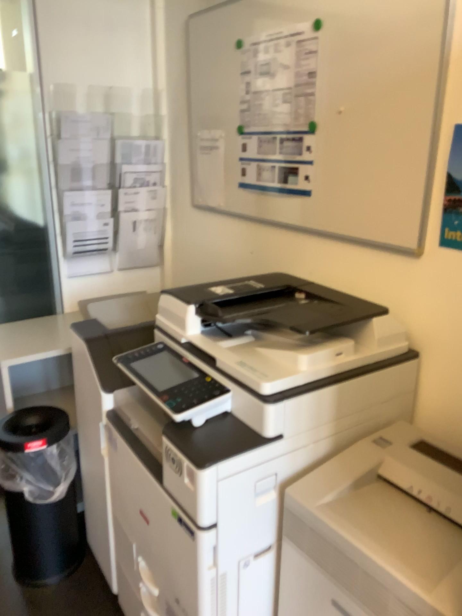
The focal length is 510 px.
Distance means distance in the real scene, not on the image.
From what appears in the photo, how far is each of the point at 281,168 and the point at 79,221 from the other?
0.99 metres

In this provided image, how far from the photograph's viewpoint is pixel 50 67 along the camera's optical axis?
2.10 meters

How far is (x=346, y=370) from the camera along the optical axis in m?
1.22

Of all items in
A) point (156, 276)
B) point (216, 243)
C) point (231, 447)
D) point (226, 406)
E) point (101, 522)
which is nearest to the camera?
point (231, 447)

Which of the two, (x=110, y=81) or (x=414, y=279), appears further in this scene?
(x=110, y=81)

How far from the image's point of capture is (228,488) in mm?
1088

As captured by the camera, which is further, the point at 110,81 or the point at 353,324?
the point at 110,81

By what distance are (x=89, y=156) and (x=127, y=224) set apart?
0.36 m

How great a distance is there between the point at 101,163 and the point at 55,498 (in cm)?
136

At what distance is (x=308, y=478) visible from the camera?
3.74ft

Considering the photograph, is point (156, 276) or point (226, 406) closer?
point (226, 406)

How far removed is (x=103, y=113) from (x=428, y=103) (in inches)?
57.9

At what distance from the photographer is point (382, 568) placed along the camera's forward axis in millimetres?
924

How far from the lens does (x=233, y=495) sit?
1101 millimetres

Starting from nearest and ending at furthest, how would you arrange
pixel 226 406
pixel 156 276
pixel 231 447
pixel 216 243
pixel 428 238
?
pixel 231 447, pixel 226 406, pixel 428 238, pixel 216 243, pixel 156 276

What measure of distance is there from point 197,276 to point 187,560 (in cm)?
143

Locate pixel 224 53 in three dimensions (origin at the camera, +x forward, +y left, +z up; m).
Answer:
(1.92, 0.02, 0.94)

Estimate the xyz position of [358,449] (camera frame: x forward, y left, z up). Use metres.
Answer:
(1.21, -0.31, -0.35)

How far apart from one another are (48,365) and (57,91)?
1.20 meters

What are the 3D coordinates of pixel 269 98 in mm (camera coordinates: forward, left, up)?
(1720, -134, 685)

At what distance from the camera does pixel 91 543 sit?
195cm

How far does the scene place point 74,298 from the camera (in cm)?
235

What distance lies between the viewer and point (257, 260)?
1994 millimetres
